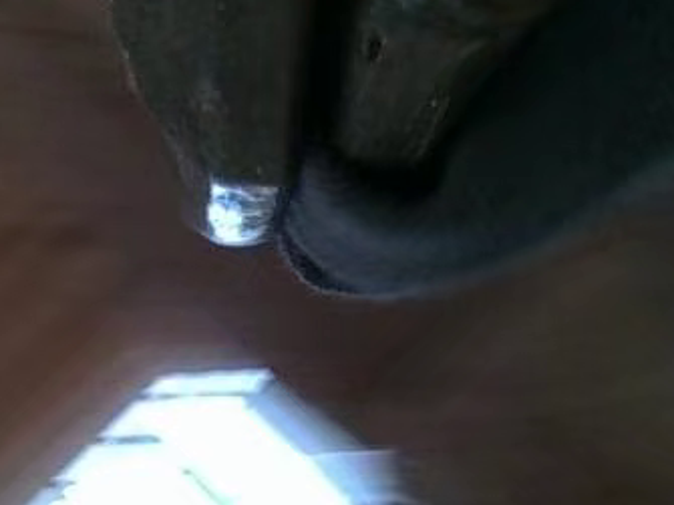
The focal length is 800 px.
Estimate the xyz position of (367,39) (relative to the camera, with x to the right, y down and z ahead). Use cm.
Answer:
(0.2, -1.6, 6.3)

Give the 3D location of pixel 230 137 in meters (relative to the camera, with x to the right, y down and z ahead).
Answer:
(-0.009, -0.010, 0.069)

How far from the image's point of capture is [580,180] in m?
0.08

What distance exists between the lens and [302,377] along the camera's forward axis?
958 millimetres

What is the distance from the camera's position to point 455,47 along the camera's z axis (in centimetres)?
6.3

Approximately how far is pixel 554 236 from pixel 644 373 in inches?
36.65

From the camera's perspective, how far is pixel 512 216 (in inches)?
3.05

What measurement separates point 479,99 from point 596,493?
96.0 centimetres

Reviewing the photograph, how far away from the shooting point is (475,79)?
0.07 metres

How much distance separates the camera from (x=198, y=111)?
0.219ft

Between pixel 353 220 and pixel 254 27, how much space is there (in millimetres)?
25

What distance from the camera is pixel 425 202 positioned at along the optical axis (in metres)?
0.08

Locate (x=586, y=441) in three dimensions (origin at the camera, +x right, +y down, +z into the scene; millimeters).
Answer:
(283, 217, 942)

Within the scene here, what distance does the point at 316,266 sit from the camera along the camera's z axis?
0.09 metres

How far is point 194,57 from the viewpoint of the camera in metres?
0.06
